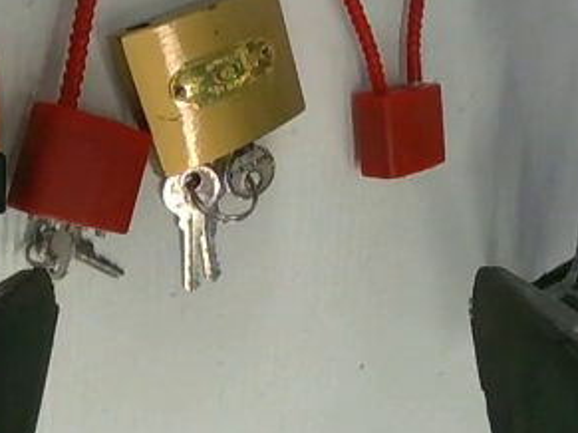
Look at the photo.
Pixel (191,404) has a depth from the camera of 27.2 centimetres.
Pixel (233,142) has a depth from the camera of 24.0 centimetres.
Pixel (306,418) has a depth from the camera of 30.6 centimetres.
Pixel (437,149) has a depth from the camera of 29.2 centimetres.
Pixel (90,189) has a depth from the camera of 21.0 centimetres.
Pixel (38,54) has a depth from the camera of 21.4 centimetres.
